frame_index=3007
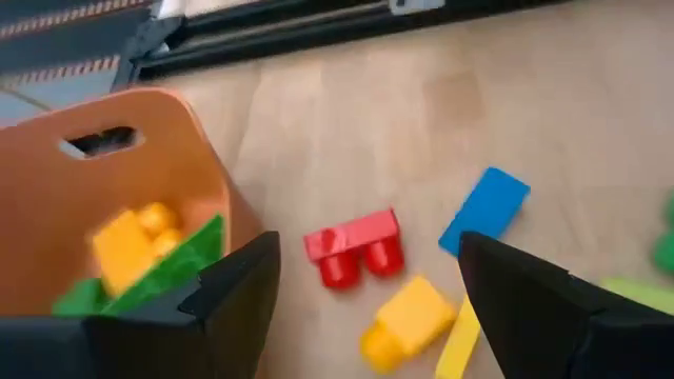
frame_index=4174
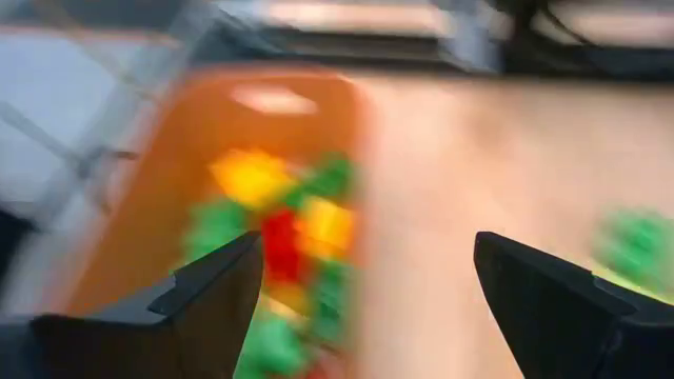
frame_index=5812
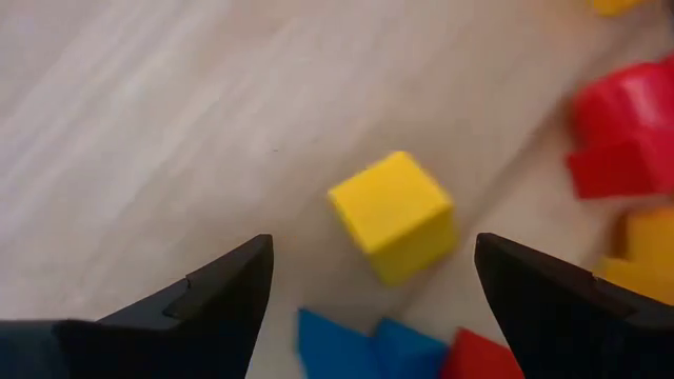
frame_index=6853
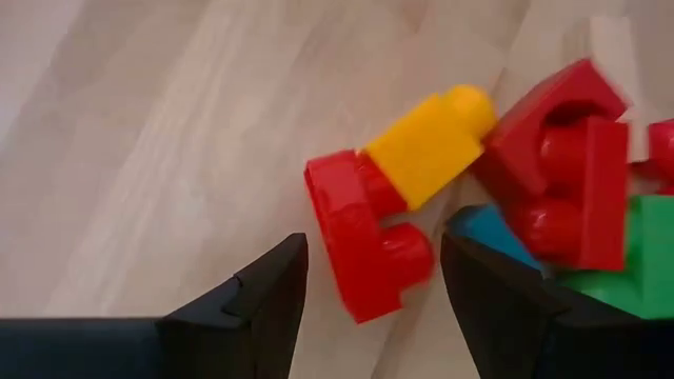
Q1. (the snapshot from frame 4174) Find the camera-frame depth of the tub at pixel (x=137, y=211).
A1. 26.2cm

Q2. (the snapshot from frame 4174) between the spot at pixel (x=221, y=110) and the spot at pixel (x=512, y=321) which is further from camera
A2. The spot at pixel (x=221, y=110)

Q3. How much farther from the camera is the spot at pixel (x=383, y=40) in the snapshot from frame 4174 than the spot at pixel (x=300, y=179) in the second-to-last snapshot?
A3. 35.4cm

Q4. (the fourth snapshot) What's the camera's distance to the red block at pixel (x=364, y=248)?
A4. 12.9cm

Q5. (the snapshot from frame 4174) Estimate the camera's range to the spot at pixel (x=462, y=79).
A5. 43.8cm

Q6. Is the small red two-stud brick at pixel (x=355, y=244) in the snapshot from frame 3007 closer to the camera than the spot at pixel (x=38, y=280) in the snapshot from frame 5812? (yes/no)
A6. No

